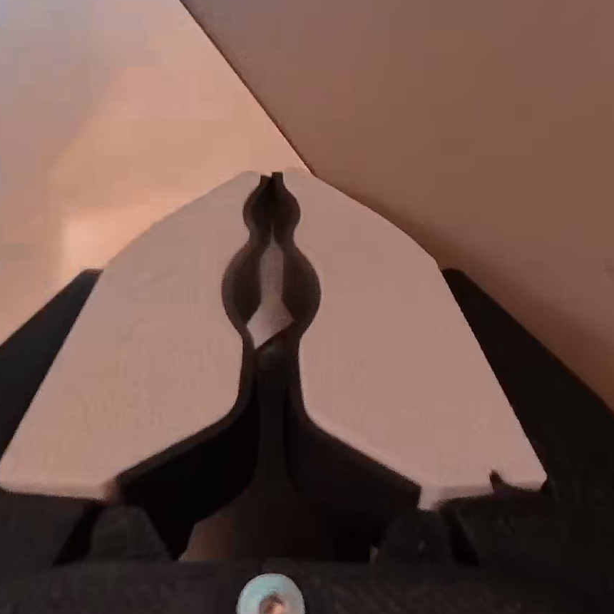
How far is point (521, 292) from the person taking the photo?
140mm

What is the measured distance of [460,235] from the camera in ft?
0.466

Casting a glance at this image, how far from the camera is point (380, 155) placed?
14.5 centimetres

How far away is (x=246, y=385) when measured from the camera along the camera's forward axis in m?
0.077

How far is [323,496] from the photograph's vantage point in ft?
0.260

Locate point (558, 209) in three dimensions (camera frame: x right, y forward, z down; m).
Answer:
(0.061, 0.141, -0.025)

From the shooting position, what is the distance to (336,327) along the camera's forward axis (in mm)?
86

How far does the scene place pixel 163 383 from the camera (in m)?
0.077

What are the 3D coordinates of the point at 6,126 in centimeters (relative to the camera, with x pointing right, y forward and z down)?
(-8.5, 15.2, -5.2)

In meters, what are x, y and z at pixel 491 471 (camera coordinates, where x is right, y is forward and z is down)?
(0.021, 0.071, 0.018)

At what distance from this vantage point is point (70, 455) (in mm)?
69

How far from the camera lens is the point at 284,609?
2.24 inches
